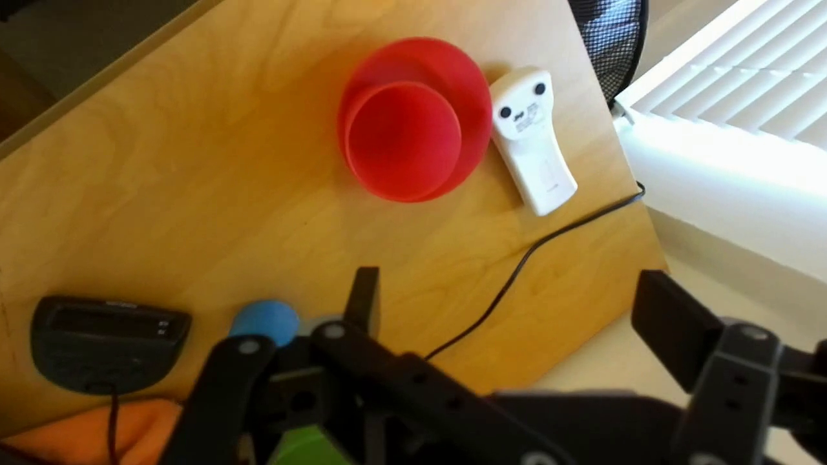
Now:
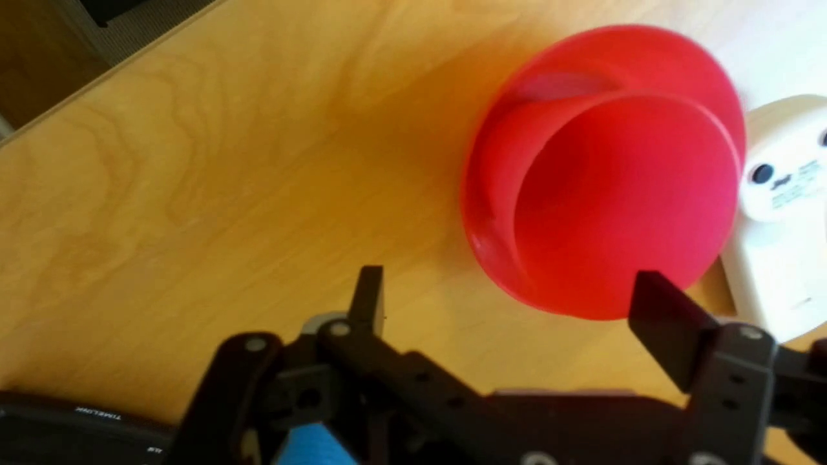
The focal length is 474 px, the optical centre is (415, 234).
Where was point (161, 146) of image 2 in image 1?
[148, 122]
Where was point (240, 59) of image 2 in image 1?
[195, 65]
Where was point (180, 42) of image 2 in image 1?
[156, 57]
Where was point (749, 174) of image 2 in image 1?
[498, 113]
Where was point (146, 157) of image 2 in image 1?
[139, 130]
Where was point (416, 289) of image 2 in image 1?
[323, 203]
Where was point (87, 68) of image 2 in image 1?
out of view
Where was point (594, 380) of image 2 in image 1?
[446, 254]
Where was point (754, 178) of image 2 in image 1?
[502, 115]
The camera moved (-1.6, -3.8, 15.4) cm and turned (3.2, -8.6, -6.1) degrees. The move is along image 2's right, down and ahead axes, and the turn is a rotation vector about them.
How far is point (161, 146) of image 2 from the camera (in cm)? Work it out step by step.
In image 1: (148, 122)
Lens distortion: small
Without the rotation = (148, 122) rotated by (-3.2, 8.6, 6.1) degrees = (248, 134)
Shift in x = 248 - 161 = 87 px
Pixels from centre = 248 - 415 = -167 px
Depth = (focal length × move right - pixels from centre × move ahead) / shift = (474 × (-1.6) - (-167) × 15.4) / 87 = (-758.4 - (-2571.8)) / 87 = 1813.4 / 87 = 20.8 cm
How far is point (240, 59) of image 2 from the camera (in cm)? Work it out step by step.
In image 1: (195, 65)
Lens distortion: small
Without the rotation = (195, 65) rotated by (-3.2, 8.6, 6.1) degrees = (296, 85)
Shift in x = 296 - 240 = 56 px
Pixels from centre = 296 - 415 = -119 px
Depth = (focal length × move right - pixels from centre × move ahead) / shift = (474 × (-1.6) - (-119) × 15.4) / 56 = (-758.4 - (-1832.6)) / 56 = 1074.2 / 56 = 19.2 cm
